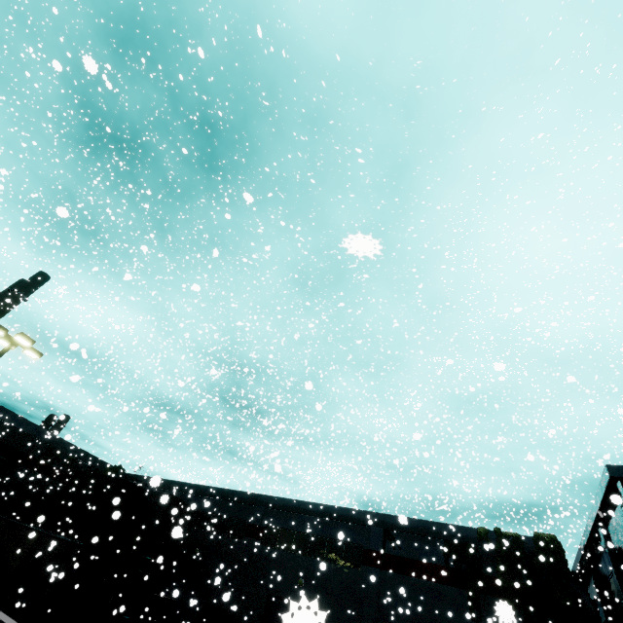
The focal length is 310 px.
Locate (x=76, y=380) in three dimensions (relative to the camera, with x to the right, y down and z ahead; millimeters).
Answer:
(-5645, 1648, 7480)

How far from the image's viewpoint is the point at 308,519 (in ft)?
87.0

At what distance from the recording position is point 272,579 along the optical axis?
24422mm

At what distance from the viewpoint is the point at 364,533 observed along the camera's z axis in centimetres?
2405

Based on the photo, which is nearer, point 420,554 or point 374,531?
point 420,554

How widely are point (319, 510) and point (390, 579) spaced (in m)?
7.06

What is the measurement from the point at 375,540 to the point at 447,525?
538 cm

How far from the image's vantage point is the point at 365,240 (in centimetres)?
74

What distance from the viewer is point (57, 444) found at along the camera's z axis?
110ft

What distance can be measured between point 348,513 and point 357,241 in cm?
2984

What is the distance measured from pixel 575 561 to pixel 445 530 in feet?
90.3

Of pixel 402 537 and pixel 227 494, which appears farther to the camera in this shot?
pixel 227 494

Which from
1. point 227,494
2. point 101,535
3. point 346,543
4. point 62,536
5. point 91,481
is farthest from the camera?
point 227,494

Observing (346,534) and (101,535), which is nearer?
(101,535)

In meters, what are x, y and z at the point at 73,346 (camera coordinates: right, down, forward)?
(-2.47, 0.36, 3.23)

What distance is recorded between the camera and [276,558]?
2536cm

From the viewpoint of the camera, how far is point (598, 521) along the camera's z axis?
2538 cm

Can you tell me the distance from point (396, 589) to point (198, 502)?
20686mm

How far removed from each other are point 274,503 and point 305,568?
227 inches

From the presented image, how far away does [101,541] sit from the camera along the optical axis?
67.5 ft

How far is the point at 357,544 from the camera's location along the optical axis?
23.8 meters

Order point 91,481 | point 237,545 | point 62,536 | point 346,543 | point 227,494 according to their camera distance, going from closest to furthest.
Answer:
point 62,536, point 91,481, point 346,543, point 237,545, point 227,494

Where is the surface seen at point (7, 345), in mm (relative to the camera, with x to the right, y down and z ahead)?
(-15038, 1660, 15398)
